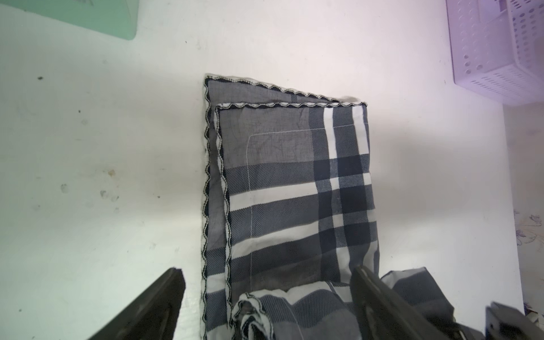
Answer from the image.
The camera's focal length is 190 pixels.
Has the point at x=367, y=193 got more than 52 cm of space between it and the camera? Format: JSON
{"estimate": false}
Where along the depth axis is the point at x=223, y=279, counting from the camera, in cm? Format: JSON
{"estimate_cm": 16.8}
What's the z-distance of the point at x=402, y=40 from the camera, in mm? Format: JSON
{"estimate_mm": 318}
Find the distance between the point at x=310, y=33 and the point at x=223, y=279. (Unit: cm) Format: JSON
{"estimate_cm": 27.0}
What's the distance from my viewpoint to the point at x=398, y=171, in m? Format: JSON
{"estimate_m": 0.284}
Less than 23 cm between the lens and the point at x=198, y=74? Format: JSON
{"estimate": true}
